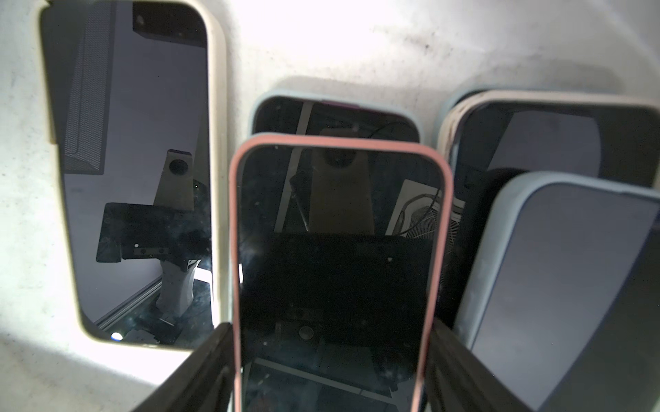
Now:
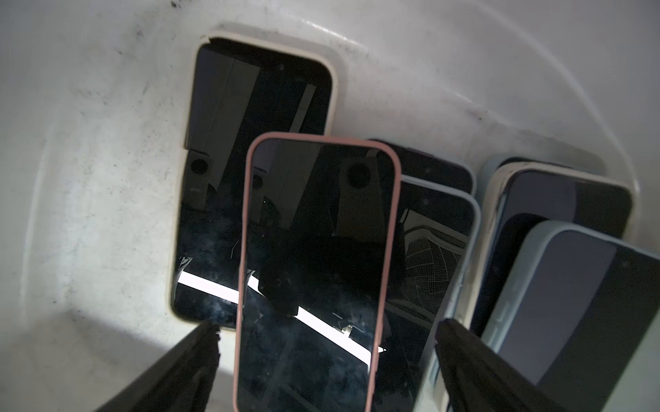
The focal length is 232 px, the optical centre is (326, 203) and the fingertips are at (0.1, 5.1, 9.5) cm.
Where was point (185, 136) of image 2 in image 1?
[49, 128]
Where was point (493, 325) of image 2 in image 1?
[459, 325]
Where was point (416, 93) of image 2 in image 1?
[333, 26]
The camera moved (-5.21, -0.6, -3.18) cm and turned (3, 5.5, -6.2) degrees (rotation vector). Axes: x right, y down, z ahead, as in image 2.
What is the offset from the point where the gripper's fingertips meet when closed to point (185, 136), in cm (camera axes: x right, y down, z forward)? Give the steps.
Match in image 1: (49, 128)
Lens distortion: small
With the camera's turn undone = (49, 128) rotated by (-3, -5.5, 6.2) degrees = (5, 99)
Parallax in x = 5 - 185 = -180 px
Pixels from centre = 5 - 326 = -321 px
Depth = (focal length * move right - pixels from centre * move ahead) / parallax = (232 * (-5.21) - (-321) * (-3.18)) / (-180) = (-1208.72 - 1020.78) / (-180) = -2229.5 / (-180) = 12.4 cm
Right of the camera ≈ -7.6 cm
Down from the camera ≈ -3.4 cm
Offset = (right, down, depth) - fingertips = (-7.6, -3.4, 12.4) - (0.1, 5.1, 9.5) = (-7.7, -8.5, 2.9) cm
Between the fingers? no
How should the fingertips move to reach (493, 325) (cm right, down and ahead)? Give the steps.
Match in image 1: (459, 325)
Lens distortion: small
With the camera's turn undone = (459, 325) rotated by (-3, -5.5, 6.2) degrees = (420, 347)
Parallax in x = 420 - 493 = -73 px
Pixels from centre = 420 - 326 = 94 px
Depth = (focal length * move right - pixels from centre * move ahead) / parallax = (232 * (-5.21) - 94 * (-3.18)) / (-73) = (-1208.72 - (-298.92)) / (-73) = -909.8 / (-73) = 12.5 cm
Right of the camera ≈ 9.0 cm
Down from the camera ≈ 6.2 cm
Offset = (right, down, depth) - fingertips = (9.0, 6.2, 12.5) - (0.1, 5.1, 9.5) = (8.9, 1.1, 3.0) cm
Between the fingers? no
